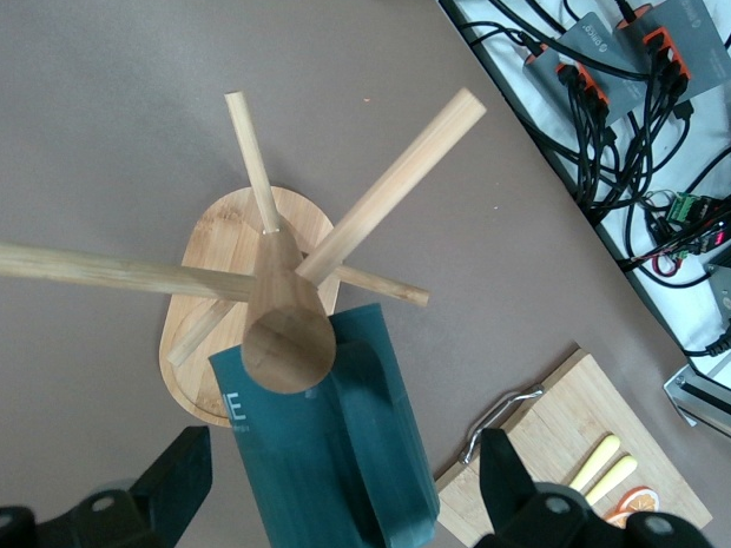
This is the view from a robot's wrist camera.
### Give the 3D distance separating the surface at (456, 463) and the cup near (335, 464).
~36.9 cm

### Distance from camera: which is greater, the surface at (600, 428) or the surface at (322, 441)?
the surface at (600, 428)

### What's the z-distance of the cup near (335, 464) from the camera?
~15.6 cm

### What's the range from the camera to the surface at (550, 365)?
~48.4 cm

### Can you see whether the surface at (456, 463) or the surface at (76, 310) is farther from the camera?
the surface at (456, 463)

